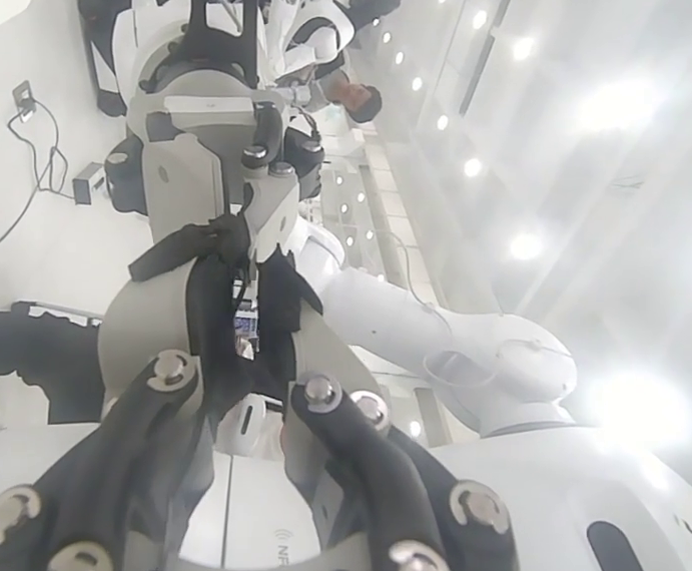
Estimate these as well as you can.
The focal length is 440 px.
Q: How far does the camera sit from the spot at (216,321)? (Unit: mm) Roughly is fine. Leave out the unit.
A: 116
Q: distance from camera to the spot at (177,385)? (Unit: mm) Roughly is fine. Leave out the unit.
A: 88
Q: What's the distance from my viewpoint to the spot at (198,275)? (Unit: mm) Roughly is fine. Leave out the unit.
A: 117
